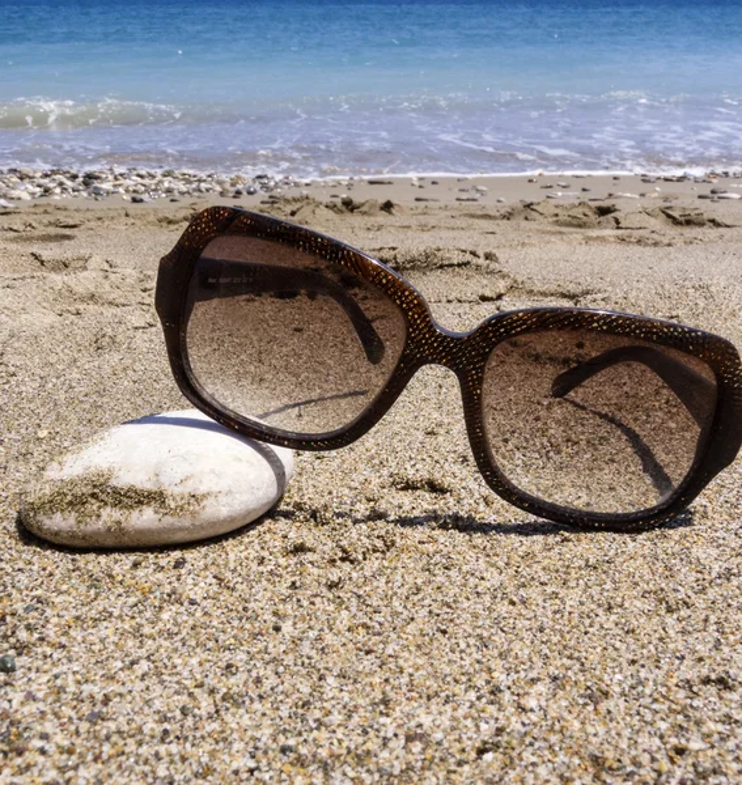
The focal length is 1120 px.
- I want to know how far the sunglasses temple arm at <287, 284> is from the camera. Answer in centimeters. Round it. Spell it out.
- Thirty centimetres.
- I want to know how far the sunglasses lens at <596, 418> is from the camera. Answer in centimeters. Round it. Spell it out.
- Twenty-nine centimetres.
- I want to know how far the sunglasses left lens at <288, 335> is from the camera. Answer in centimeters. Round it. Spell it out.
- Thirty centimetres.
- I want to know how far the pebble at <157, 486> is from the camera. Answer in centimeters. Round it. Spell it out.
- Twenty-eight centimetres.
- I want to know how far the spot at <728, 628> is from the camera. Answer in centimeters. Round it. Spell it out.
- Twenty-six centimetres.
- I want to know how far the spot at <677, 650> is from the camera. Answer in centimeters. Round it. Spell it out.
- Twenty-five centimetres.
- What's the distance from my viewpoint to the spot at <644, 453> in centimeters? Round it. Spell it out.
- Twenty-nine centimetres.
